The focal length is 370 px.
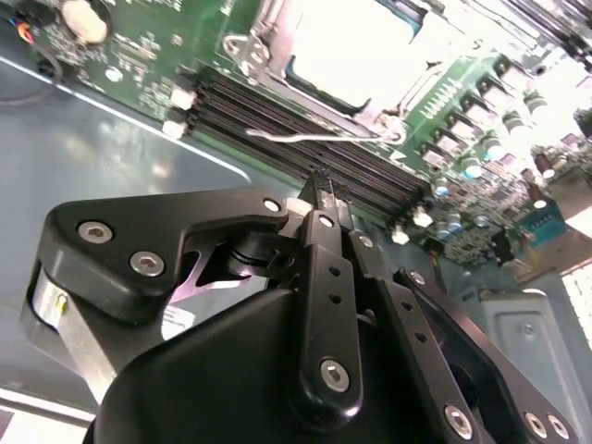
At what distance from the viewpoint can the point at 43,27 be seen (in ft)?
0.59

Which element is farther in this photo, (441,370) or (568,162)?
(568,162)

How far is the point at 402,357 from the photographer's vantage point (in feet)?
0.25

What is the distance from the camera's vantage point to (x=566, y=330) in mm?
187

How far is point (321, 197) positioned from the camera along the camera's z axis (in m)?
0.14

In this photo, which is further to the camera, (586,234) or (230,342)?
(586,234)

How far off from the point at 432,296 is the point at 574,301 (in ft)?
0.44

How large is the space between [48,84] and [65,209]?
0.540 ft

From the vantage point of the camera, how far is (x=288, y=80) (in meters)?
0.18

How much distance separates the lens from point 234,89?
0.19 meters

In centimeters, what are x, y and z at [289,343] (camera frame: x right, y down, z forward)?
(-0.1, 2.4, 7.1)

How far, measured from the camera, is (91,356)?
0.216 ft

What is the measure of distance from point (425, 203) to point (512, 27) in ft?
0.30

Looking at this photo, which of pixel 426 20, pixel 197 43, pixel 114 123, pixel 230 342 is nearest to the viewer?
pixel 230 342

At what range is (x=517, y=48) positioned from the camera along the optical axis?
156 mm

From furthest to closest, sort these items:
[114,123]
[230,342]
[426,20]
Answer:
1. [114,123]
2. [426,20]
3. [230,342]

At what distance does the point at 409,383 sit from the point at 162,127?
191mm

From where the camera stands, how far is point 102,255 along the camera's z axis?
0.220 ft

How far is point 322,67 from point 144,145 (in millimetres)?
104

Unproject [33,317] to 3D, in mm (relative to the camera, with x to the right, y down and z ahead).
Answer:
(-54, 20, 76)

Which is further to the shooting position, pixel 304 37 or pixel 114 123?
pixel 114 123

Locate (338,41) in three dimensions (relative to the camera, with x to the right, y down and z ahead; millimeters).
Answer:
(19, -77, 157)

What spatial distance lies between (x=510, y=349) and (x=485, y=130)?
11.3 cm
